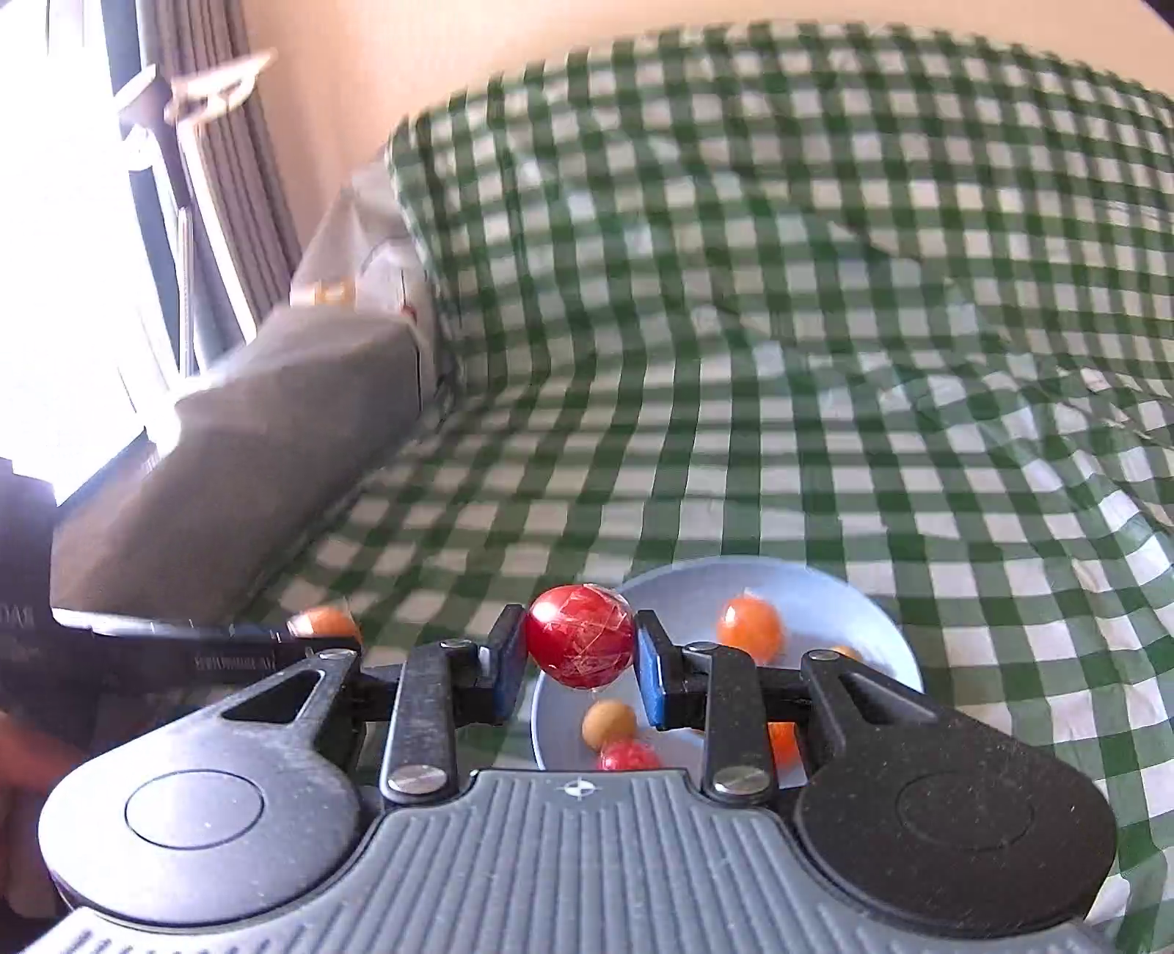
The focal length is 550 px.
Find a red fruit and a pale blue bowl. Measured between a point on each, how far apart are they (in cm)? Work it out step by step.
Red fruit: pixel (580, 635), depth ≈ 13.2 cm
Pale blue bowl: pixel (866, 610), depth ≈ 27.4 cm
Gap across the image ≈ 16.4 cm
Depth gap = 27.4 - 13.2 = 14.2 cm
Distance = sqrt(gap across the image^2 + depth gap^2) = sqrt(16.4^2 + 14.2^2) = 21.7 cm
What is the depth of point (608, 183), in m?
0.587
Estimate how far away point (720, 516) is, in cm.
41.1
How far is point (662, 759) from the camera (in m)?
0.251
